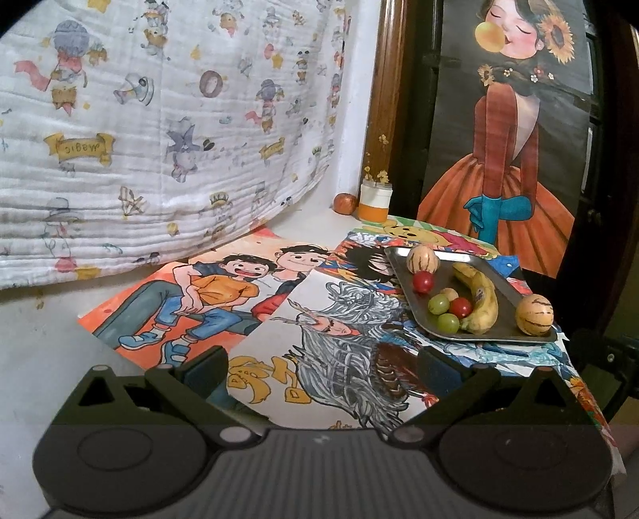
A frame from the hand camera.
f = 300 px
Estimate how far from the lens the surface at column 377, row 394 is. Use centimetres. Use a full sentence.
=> The surface at column 377, row 394 is at a depth of 18.8 cm.
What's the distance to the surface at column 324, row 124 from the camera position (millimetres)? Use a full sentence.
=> Seen from the camera, the surface at column 324, row 124 lies at a depth of 563 mm.
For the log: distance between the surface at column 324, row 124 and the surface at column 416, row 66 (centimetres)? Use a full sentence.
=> The surface at column 324, row 124 and the surface at column 416, row 66 are 56.9 cm apart.
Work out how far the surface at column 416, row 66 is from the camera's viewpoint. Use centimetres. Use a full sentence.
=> In camera coordinates, the surface at column 416, row 66 has a depth of 79.4 cm.
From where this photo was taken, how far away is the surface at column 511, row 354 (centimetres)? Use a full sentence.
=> In this image, the depth of the surface at column 511, row 354 is roughly 26.6 cm.
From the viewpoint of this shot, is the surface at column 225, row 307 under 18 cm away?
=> Nope
